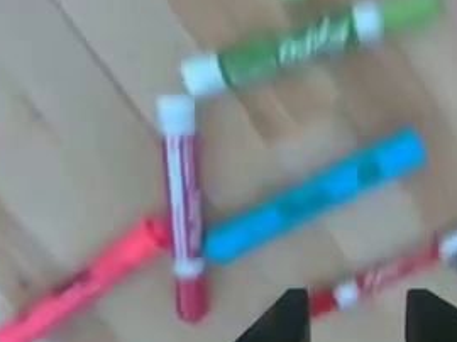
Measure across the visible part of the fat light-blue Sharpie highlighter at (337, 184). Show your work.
Real span ≈ 12.1 cm
Edge pixels: (204, 251), (422, 142)
Span in the image = √((422 − 204)² + (251 − 142)²) = 244 px
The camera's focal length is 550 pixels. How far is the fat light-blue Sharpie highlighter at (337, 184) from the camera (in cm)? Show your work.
Distance from the camera = focal length × real span / span in the image = 550 × 12.1 / 244 = 27.3 cm
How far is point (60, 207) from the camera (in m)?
0.294
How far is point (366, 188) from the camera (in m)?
0.267
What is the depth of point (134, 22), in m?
0.262
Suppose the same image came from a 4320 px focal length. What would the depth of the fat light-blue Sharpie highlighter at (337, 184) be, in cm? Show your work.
Distance from the camera = focal length × real span / span in the image = 4320 × 12.1 / 244 = 214.2 cm
